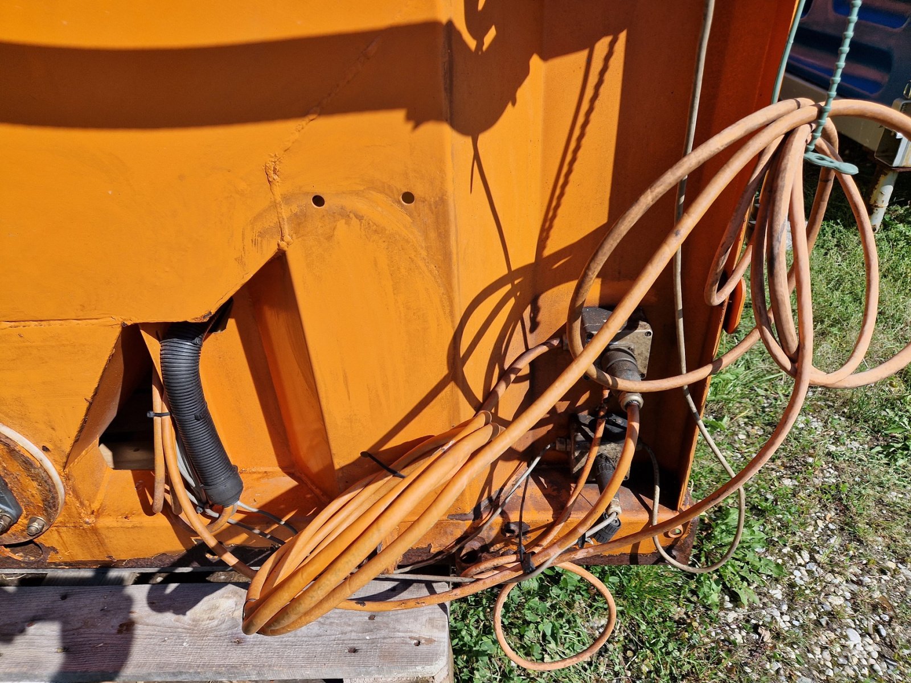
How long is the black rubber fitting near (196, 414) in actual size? Around 0.263 m, longest side.
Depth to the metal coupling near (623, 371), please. About 1.067 m.
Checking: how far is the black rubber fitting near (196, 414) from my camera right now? Somewhere near 1.061 m.
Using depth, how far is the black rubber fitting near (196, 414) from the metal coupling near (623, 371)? 0.605 m or so.
